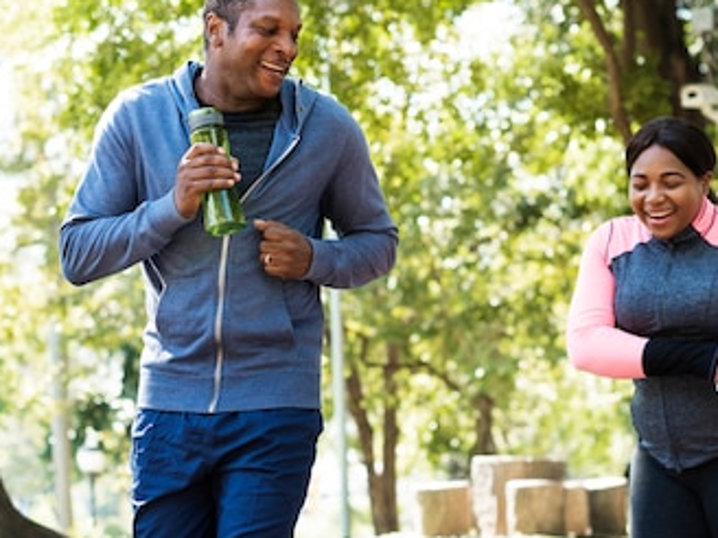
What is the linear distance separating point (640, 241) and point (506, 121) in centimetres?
1844

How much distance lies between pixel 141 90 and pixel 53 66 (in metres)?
16.7

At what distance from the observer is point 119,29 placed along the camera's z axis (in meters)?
18.0

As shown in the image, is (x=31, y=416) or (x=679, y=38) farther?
(x=31, y=416)

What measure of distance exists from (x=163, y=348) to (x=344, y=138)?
681mm

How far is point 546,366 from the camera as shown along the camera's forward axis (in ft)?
109

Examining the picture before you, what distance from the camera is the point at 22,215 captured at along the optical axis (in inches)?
1278

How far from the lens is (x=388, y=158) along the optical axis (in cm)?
2160

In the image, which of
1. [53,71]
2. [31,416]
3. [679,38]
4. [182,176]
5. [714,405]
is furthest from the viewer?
[31,416]

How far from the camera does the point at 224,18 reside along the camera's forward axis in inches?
181

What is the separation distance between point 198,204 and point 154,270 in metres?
0.38

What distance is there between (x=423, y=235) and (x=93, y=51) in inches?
495

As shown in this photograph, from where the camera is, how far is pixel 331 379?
108ft

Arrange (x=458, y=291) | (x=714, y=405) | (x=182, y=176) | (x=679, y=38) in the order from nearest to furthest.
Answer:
1. (x=182, y=176)
2. (x=714, y=405)
3. (x=679, y=38)
4. (x=458, y=291)

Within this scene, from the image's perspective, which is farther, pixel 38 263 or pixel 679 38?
pixel 38 263

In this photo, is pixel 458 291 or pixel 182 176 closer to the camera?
pixel 182 176

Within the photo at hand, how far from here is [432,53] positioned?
21.5 m

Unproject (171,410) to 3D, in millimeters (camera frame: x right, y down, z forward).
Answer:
(-435, 328, 4565)

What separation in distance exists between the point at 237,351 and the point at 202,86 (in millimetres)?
672

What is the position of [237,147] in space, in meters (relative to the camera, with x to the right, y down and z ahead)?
(-0.29, -0.29, 4.68)

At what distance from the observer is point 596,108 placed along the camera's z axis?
1957cm

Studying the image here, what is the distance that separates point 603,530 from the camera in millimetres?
19372

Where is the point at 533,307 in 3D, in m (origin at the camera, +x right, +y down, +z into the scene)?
(2.50, 0.55, 28.15)
